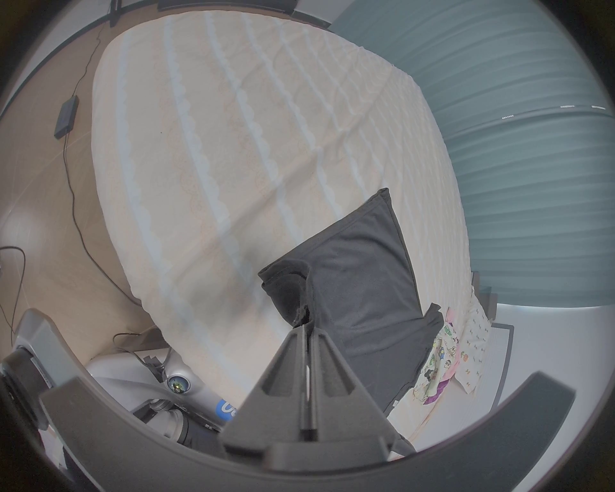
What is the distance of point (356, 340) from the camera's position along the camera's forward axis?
0.246 m

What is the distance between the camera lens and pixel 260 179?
0.185 metres

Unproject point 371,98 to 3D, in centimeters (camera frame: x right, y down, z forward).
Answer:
(16.5, -37.3, 32.0)

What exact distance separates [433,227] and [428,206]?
0.073 m

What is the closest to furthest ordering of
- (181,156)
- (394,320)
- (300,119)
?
(181,156), (300,119), (394,320)

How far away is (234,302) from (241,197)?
4.54 inches

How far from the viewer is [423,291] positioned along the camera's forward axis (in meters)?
0.407

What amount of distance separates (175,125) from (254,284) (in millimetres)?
204

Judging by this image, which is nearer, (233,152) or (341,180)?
(233,152)

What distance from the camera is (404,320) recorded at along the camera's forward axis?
12.90 inches

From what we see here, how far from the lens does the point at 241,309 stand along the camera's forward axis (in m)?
0.169

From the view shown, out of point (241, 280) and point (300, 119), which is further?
point (300, 119)

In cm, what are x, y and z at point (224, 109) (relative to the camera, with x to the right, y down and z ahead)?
(-10.2, -16.9, 15.8)

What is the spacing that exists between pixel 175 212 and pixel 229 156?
85mm

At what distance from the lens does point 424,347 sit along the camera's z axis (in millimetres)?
423

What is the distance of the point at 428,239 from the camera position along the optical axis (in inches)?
16.80

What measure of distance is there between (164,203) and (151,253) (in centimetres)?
5.1

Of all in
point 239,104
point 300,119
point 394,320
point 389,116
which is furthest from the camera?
point 389,116

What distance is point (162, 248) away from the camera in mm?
132

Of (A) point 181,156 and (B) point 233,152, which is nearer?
(A) point 181,156

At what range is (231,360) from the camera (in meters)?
0.158

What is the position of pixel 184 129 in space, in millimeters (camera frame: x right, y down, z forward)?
(-137, -131, 137)

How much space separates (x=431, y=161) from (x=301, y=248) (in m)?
0.679
